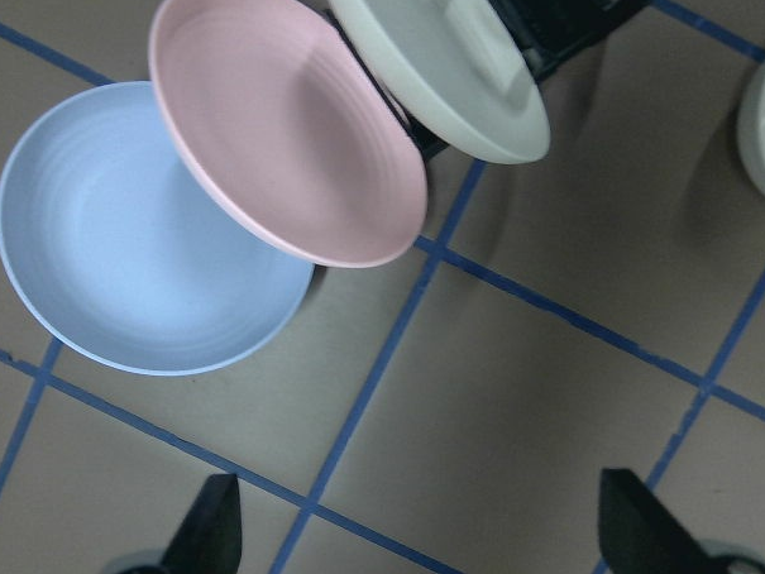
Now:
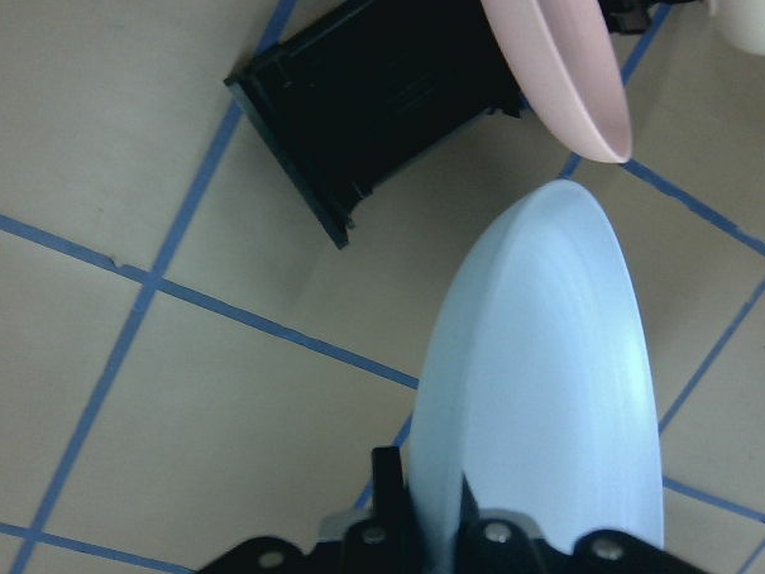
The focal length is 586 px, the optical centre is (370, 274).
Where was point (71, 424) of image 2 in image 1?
out of view
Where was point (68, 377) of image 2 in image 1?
out of view
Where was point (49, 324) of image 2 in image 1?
out of view
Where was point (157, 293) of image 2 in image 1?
[43, 384]
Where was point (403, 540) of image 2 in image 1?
on the gripper
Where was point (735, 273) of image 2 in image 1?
[645, 398]
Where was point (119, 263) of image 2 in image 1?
[16, 359]
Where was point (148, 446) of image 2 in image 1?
[35, 529]
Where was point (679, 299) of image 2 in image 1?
[579, 423]
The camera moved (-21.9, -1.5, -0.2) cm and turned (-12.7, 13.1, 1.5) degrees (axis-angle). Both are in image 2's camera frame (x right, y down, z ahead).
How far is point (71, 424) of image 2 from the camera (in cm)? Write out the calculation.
In image 1: out of view, so can't triangulate
Estimated depth ≈ 44.1 cm
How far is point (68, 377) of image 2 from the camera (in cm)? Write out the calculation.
In image 1: out of view, so can't triangulate
Estimated depth ≈ 42.8 cm
